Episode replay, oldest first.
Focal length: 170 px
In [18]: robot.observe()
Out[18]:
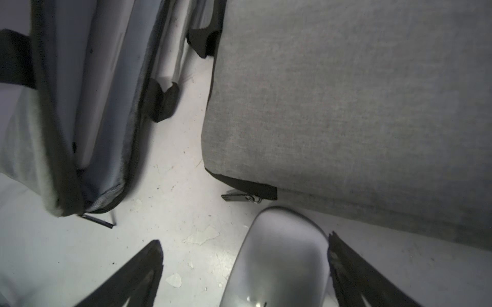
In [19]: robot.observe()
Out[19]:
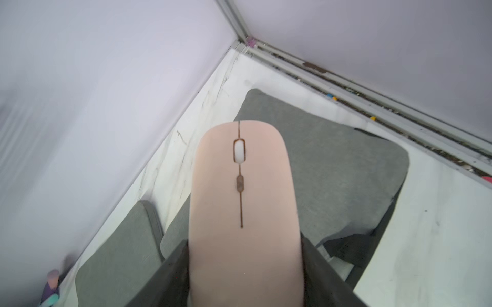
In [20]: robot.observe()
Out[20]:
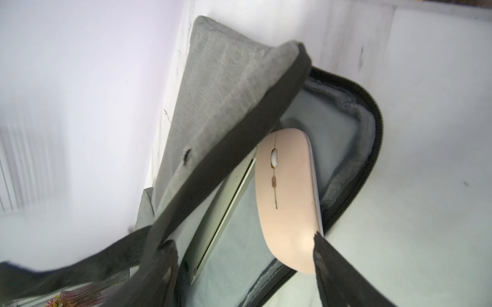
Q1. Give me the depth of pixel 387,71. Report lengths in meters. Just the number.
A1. 0.124

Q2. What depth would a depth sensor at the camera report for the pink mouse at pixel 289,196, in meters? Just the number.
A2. 0.135

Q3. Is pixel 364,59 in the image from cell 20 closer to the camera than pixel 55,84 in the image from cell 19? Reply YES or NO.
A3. YES

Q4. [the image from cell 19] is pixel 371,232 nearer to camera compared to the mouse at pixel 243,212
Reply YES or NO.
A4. NO

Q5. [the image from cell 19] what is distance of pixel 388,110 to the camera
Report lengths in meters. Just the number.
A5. 0.294

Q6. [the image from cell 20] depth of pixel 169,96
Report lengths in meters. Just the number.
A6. 0.450

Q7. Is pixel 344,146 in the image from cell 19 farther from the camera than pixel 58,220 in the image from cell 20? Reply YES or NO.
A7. NO

